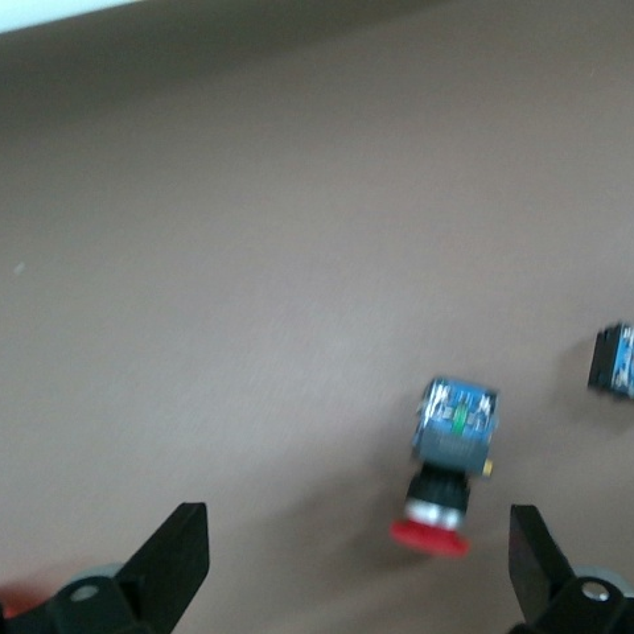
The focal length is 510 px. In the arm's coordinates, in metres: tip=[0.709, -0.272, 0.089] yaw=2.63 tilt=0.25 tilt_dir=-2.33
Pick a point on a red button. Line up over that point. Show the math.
Red button: pixel (447, 462)
Going straight down, the gripper lands at: (361, 472)
Error right in the image ≈ 0.040 m
Error up in the image ≈ 0.008 m
Image right, in the arm's axes = (cos(yaw), sin(yaw)) = (cos(2.63), sin(2.63)) = (-0.872, 0.490)
Image up, in the arm's axes = (-sin(yaw), cos(yaw)) = (-0.490, -0.872)
Move = error right × image right + error up × image up = 0.040 × (-0.872, 0.490) + 0.008 × (-0.490, -0.872) = (-0.039, 0.013) m
Goal = tip + move = (0.709, -0.272) + (-0.039, 0.013) = (0.670, -0.259) m
Distance to move = √((-0.039)² + 0.013²) = 0.041 m
Lined up to begin with (within 0.02 m)? 0.041 ≥ 0.02, so no
